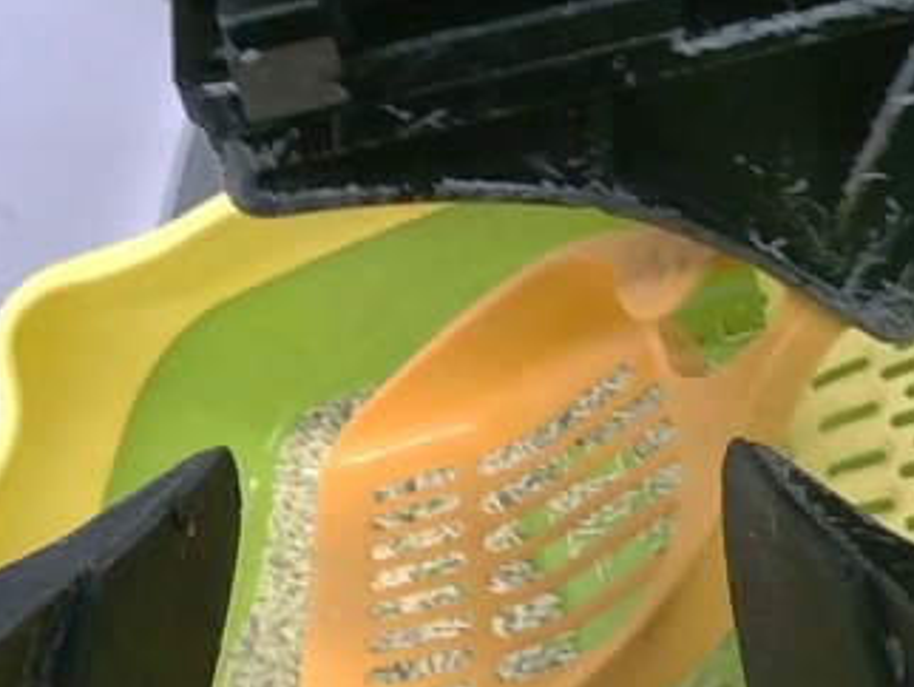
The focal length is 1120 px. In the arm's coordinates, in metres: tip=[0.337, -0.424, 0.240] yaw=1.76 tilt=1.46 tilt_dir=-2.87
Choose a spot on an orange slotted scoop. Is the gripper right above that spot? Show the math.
Orange slotted scoop: pixel (523, 501)
Spot straight below the gripper: (648, 573)
Gap right in the picture ≈ -0.058 m
Gap up in the picture ≈ 0.045 m
Picture right, in the arm's axes = (cos(yaw), sin(yaw)) = (cos(1.76), sin(1.76)) = (-0.188, 0.982)
Picture up, in the arm's axes = (-sin(yaw), cos(yaw)) = (-0.982, -0.188)
Move = gap right · picture right + gap up · picture up = -0.058 · (-0.188, 0.982) + 0.045 · (-0.982, -0.188) = (-0.033, -0.065) m
Target = tip + move = (0.337, -0.424) + (-0.033, -0.065) = (0.304, -0.489) m
Distance to move = √((-0.033)² + (-0.065)²) = 0.073 m
Lined up (within 0.02 m)? 0.073 ≥ 0.02, so no
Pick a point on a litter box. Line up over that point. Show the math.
Litter box: pixel (222, 330)
Spot straight below the gripper: (648, 573)
Gap right in the picture ≈ -0.234 m
Gap up in the picture ≈ 0.181 m
Picture right, in the arm's axes = (cos(yaw), sin(yaw)) = (cos(1.76), sin(1.76)) = (-0.188, 0.982)
Picture up, in the arm's axes = (-sin(yaw), cos(yaw)) = (-0.982, -0.188)
Move = gap right · picture right + gap up · picture up = -0.234 · (-0.188, 0.982) + 0.181 · (-0.982, -0.188) = (-0.134, -0.264) m
Target = tip + move = (0.337, -0.424) + (-0.134, -0.264) = (0.203, -0.688) m
Distance to move = √((-0.134)² + (-0.264)²) = 0.296 m
Already lined up (within 0.02 m)? 0.296 ≥ 0.02, so no
